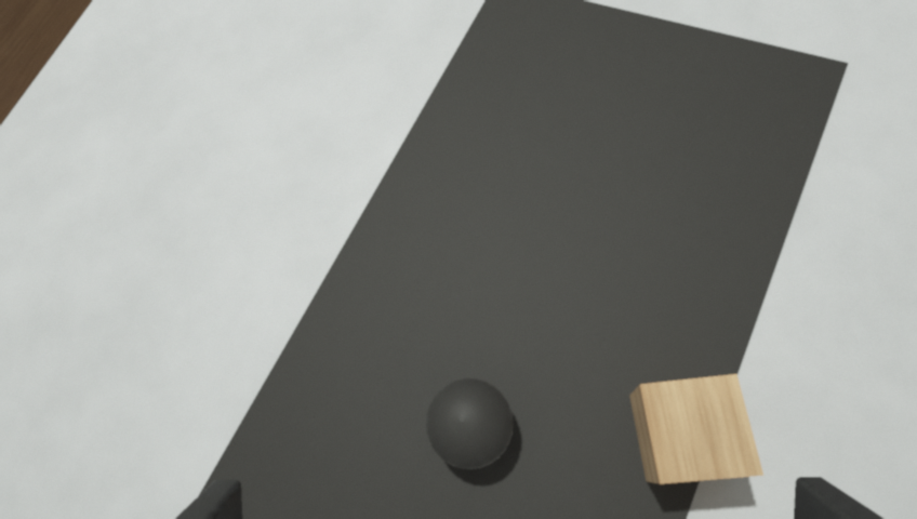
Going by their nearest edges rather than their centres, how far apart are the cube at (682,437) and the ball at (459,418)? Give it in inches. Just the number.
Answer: 2
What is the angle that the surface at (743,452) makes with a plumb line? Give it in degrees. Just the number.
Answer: 90
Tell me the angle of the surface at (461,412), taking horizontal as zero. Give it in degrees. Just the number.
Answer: 8
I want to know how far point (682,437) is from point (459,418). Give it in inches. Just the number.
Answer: 4
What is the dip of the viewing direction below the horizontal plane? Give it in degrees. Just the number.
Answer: 67
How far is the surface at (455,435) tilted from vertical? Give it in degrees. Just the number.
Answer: 69
